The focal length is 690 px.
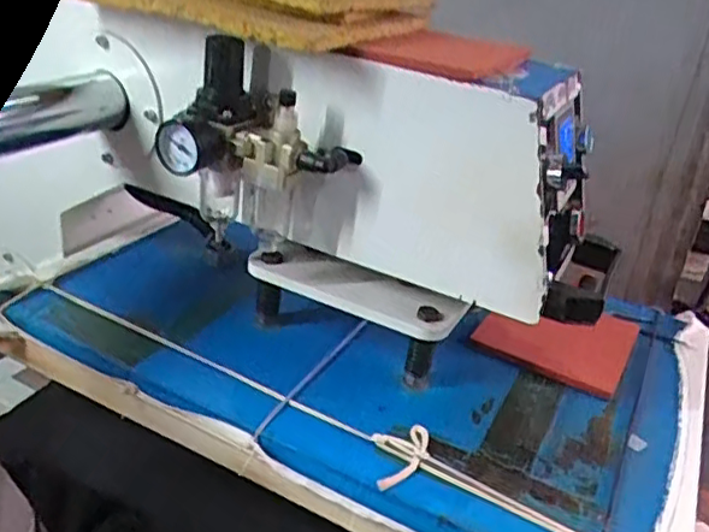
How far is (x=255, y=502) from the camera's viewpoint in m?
0.574

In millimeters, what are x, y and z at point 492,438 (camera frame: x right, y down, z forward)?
(108, 135, 538)

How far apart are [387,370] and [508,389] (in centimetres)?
10.5

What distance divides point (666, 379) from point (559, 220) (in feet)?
0.703

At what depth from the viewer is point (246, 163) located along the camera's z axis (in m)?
0.522

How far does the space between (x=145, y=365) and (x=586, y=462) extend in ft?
1.169

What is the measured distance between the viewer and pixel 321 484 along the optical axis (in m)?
0.496

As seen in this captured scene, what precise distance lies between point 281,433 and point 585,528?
22.3 centimetres

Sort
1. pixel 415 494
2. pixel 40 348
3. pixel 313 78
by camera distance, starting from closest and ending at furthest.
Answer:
pixel 415 494 → pixel 313 78 → pixel 40 348

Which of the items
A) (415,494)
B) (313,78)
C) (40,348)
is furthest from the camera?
(40,348)

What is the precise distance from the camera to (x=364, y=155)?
0.528 meters

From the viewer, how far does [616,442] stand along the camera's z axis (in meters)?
0.547

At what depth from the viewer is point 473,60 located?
1.917 feet

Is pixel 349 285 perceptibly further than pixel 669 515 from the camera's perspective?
Yes

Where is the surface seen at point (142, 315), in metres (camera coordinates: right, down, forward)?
(-0.234, 0.055, 0.760)

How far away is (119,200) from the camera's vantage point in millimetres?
766

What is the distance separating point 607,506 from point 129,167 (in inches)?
19.63

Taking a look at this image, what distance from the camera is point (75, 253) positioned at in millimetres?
741

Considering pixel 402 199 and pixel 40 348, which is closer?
pixel 402 199

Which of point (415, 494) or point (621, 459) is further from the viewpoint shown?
point (621, 459)

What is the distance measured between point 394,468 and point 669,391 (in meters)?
0.283

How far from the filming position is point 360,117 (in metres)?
0.517

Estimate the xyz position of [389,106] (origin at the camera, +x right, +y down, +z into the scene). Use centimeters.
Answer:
(2.5, -11.5, 49.7)
